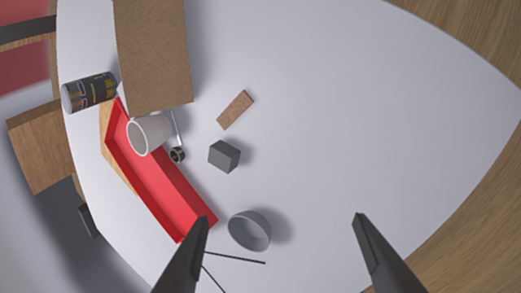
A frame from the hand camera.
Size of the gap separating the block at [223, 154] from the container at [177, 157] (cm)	8
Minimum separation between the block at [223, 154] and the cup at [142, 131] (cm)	10
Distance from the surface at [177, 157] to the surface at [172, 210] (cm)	17
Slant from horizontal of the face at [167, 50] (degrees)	63
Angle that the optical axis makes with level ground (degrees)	52
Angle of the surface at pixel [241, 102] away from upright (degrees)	90
